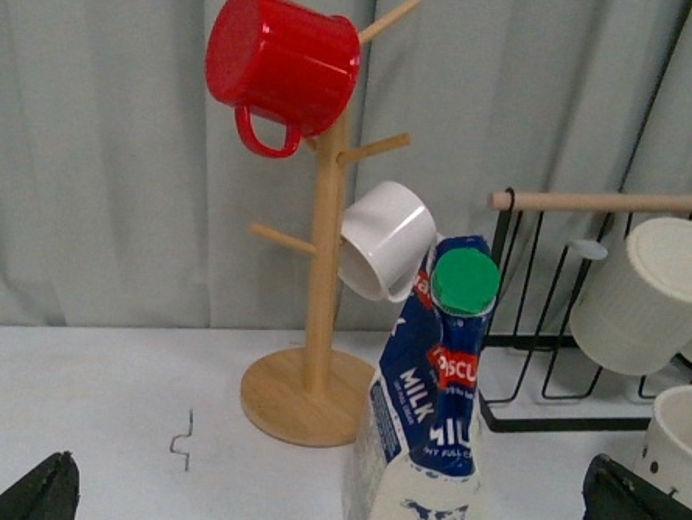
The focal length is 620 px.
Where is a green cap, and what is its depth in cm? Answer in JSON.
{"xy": [465, 273], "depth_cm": 29.0}
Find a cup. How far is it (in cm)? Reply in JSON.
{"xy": [282, 61], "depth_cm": 34.3}
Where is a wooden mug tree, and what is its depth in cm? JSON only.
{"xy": [302, 393], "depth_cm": 51.8}
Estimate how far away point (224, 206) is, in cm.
52.7
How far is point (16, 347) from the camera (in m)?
0.592
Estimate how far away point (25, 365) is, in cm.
56.7
